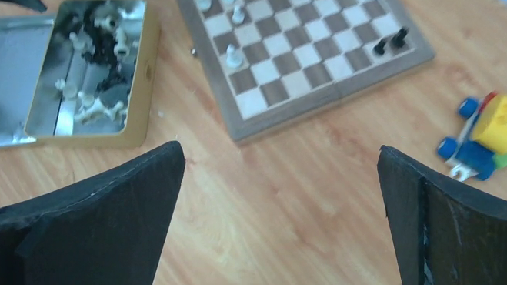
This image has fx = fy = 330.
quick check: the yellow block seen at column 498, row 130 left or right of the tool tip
right

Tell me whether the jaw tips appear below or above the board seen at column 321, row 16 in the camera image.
below

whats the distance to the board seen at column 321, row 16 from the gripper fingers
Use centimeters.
34.0

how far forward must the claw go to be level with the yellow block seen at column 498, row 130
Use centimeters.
11.8

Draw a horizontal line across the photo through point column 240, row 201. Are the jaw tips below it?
no

